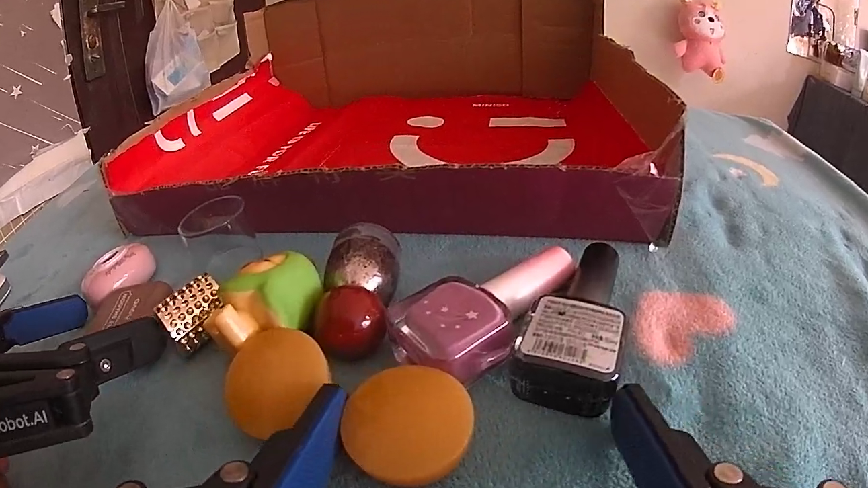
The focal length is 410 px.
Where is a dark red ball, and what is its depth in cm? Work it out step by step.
Pixel: (349, 319)
Opposite edges: (349, 285), (349, 359)
Size in pixels = 359 - 285 = 74 px
Actual size ≈ 2.6 cm
Distance = focal length × actual size / size in pixels = 410 × 2.6 / 74 = 14.4 cm
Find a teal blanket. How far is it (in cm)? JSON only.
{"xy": [798, 335], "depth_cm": 13.9}
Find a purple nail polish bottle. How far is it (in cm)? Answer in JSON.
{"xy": [454, 325], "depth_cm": 13.0}
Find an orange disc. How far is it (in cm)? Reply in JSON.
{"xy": [409, 419], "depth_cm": 10.5}
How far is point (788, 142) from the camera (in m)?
0.34
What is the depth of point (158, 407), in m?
0.12
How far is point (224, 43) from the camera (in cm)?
92.4
